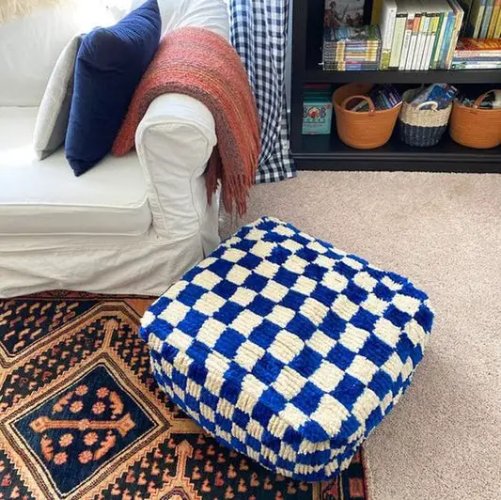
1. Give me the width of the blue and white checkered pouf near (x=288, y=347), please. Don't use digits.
sixty-two centimetres
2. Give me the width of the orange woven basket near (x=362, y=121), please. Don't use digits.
twenty-six centimetres
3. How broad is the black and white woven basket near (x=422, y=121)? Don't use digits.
twenty-two centimetres
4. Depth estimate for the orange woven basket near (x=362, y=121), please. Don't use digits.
two hundred ninety-eight centimetres
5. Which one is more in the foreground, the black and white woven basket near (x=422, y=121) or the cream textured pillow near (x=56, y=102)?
the cream textured pillow
